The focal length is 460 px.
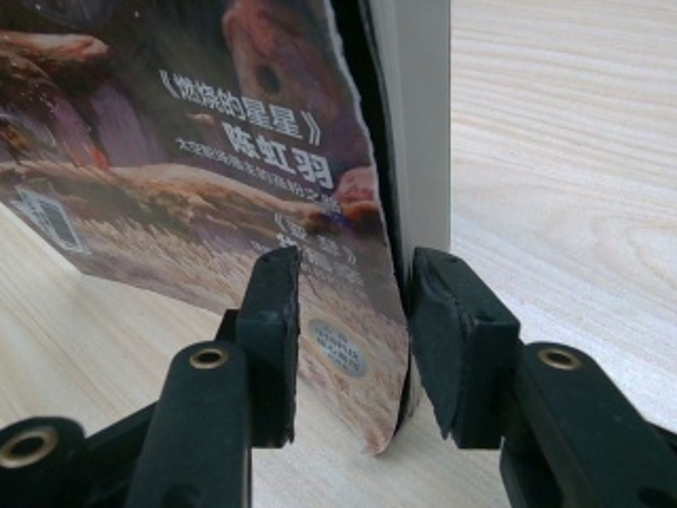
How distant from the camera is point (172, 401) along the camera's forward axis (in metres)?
0.060

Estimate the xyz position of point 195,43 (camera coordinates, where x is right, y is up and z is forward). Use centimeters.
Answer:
(-2.5, 3.6, 7.7)

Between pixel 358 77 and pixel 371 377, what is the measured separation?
92 mm

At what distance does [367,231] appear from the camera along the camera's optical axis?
0.289 feet

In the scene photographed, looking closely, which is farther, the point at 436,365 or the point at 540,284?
the point at 540,284

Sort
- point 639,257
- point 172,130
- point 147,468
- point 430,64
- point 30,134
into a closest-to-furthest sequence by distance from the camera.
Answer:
1. point 147,468
2. point 430,64
3. point 172,130
4. point 30,134
5. point 639,257

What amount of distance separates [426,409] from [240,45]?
0.136 meters

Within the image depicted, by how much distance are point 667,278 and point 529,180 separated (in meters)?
0.068

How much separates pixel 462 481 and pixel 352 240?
10.3 cm

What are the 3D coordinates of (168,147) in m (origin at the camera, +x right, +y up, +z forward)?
(-0.042, 0.026, 0.110)

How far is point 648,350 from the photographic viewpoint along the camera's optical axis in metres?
0.164

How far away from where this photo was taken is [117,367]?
19.8 cm

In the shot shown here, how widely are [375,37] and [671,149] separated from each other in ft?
0.684

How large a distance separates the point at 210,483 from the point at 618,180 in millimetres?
218

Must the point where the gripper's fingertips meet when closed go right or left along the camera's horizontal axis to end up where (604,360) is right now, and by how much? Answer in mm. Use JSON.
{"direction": "right", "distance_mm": 89}

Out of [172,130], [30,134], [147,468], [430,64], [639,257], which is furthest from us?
[639,257]

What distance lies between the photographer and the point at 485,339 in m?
0.073

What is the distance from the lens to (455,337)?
0.076 metres

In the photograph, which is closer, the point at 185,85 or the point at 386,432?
the point at 185,85

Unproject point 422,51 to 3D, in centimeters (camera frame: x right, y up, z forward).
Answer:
(1.4, 3.3, 7.6)

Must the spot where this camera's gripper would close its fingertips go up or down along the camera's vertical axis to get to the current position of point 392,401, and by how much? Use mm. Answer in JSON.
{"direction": "down", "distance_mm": 36}

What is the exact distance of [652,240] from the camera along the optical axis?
0.188 meters

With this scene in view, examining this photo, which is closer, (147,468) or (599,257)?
(147,468)

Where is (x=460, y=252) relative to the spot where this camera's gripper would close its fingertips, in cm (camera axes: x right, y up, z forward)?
(4.9, 0.7, 8.9)

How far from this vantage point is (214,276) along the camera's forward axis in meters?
0.174

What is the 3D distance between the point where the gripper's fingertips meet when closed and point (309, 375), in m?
0.070

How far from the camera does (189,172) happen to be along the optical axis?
11.6cm
